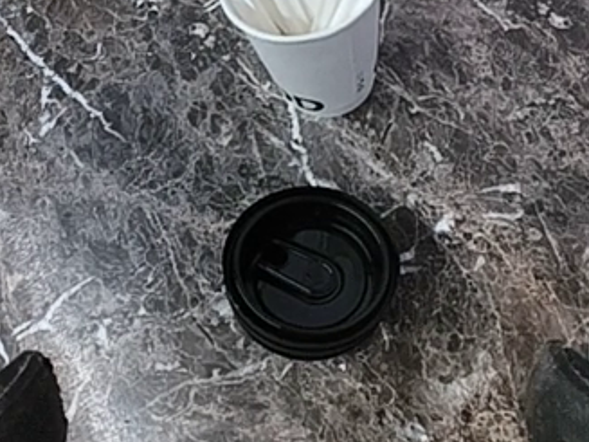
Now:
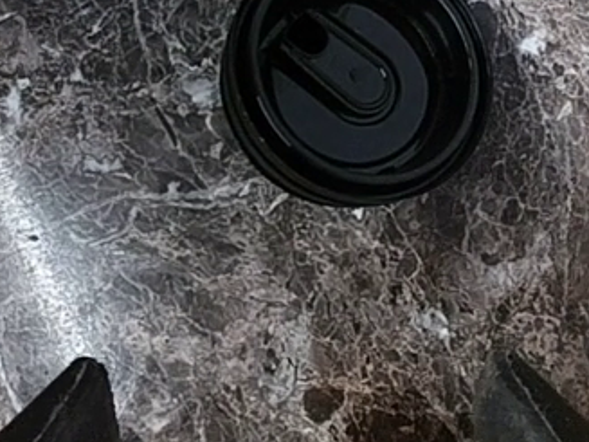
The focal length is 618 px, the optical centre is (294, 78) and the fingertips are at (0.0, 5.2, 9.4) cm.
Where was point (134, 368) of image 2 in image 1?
out of view
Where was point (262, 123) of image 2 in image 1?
[255, 317]
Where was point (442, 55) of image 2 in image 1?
[367, 247]
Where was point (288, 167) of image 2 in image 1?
[280, 339]
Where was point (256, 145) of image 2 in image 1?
[257, 331]
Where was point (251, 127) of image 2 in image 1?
[249, 321]
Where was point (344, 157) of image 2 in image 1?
[316, 324]
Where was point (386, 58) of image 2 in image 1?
[329, 258]
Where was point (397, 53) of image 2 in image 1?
[337, 253]
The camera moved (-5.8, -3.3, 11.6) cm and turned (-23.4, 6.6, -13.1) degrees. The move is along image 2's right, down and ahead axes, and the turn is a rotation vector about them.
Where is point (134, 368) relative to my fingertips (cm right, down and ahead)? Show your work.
Match in image 1: out of view, so can't triangulate
Depth by eye ≈ 22.5 cm
Right of the camera ≈ -6.5 cm
Down from the camera ≈ 11.7 cm
Offset = (right, down, depth) - fingertips = (-6.5, 11.7, 22.5) - (0.0, 5.2, 9.4) = (-6.5, 6.5, 13.1) cm
Between the fingers? no
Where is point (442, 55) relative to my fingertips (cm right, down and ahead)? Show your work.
Match in image 1: (367, 247)
Lens distortion: small
With the camera's turn undone = (367, 247) rotated by (23.4, -6.6, 13.1) degrees = (284, -5)
Shift in x = 284 - 442 = -158 px
Pixels from centre = 284 - 294 = -10 px
Depth = (focal length × move right - pixels from centre × move ahead) / shift = (618 × (-5.8) - (-10) × 11.6) / (-158) = (-3584.4 - (-116)) / (-158) = -3468.4 / (-158) = 22.0 cm
Right of the camera = (x - centre x) × depth / focal length = (442 - 294) × 22.0 / 618 = 5.3 cm
Down from the camera = (y - centre y) × depth / focal length = (55 - 78) × 22.0 / 618 = -0.8 cm
Offset = (right, down, depth) - fingertips = (5.3, -0.8, 22.0) - (0.0, 5.2, 9.4) = (5.3, -6.0, 12.6) cm
Between the fingers? no
